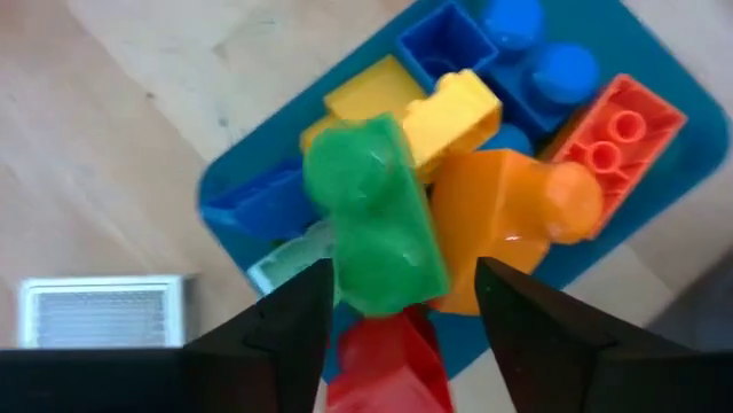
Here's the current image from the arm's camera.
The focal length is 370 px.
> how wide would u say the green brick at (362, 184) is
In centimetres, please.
For the green brick at (362, 184), the width is 3.1 centimetres.
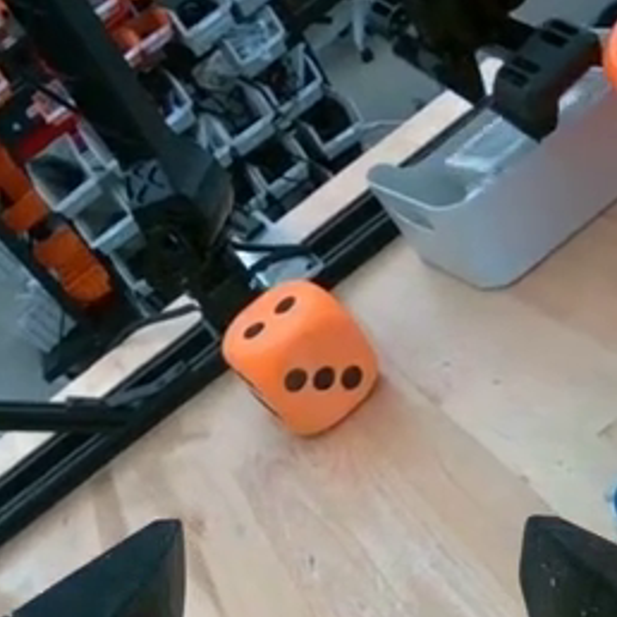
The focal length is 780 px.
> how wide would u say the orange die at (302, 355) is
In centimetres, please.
For the orange die at (302, 355), the width is 10.4 centimetres.
